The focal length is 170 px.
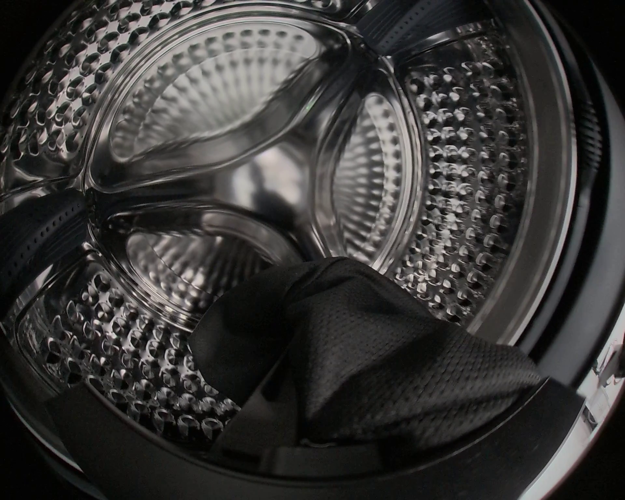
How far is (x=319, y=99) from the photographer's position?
15.2 cm

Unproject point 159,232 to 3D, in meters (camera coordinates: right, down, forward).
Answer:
(-0.186, -0.021, 0.162)

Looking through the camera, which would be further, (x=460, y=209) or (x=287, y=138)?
(x=460, y=209)

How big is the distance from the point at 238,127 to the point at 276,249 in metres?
0.140

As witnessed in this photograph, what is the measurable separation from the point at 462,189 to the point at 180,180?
36.6 centimetres

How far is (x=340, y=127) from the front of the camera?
0.171 metres

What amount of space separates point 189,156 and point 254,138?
0.226ft

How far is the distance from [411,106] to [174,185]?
0.346 m

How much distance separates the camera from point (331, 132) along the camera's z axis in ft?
0.541

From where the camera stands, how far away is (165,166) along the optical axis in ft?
0.440

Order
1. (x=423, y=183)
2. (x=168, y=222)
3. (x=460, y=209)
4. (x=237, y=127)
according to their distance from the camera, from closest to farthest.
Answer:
1. (x=237, y=127)
2. (x=168, y=222)
3. (x=460, y=209)
4. (x=423, y=183)

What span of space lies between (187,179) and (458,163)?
13.81 inches

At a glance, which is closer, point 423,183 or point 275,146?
point 275,146

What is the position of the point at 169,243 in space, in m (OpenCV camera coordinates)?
(-0.173, -0.007, 0.168)

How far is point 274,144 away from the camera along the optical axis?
15.1cm

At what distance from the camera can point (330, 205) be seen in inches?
8.00

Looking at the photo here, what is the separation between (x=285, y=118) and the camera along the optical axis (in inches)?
5.78

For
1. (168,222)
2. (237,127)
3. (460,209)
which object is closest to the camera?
(237,127)

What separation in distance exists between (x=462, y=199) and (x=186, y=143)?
0.359 metres

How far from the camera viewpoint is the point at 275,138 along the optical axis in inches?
5.87

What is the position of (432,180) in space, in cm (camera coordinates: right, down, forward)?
(20.3, -11.7, 23.8)

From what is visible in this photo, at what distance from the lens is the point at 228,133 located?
5.33 inches
